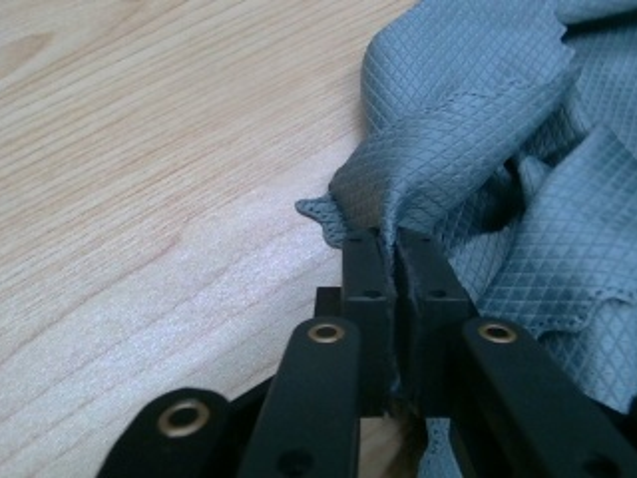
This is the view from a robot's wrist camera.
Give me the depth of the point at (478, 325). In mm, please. 67
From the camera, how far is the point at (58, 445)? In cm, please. 9.8
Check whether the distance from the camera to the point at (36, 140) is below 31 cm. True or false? True
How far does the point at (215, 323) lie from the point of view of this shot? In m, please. 0.110
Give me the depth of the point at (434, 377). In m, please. 0.072
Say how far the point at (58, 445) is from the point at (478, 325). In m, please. 0.094
